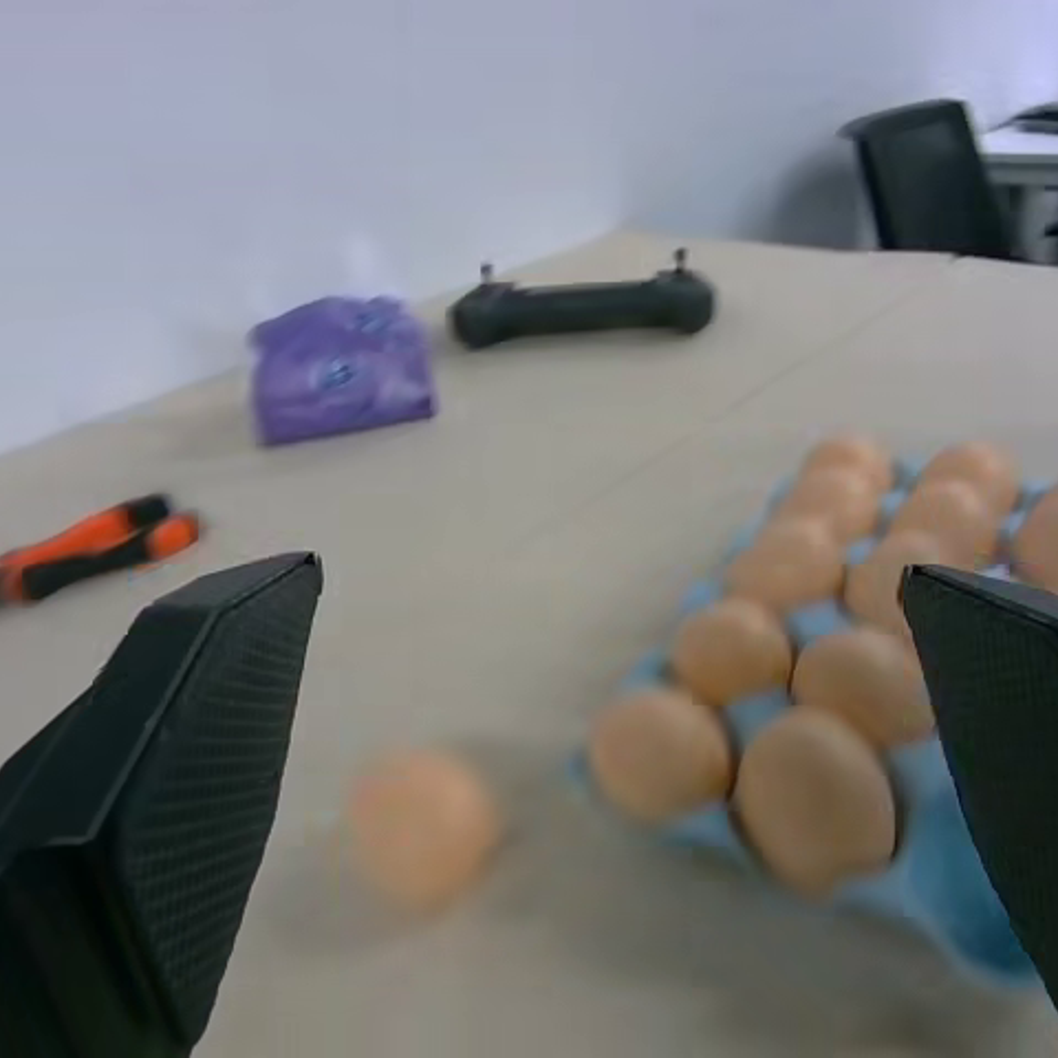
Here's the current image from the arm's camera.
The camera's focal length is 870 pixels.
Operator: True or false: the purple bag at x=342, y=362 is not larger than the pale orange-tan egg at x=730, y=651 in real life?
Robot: false
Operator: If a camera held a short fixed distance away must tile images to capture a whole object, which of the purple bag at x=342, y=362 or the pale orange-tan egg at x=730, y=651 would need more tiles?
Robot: the purple bag
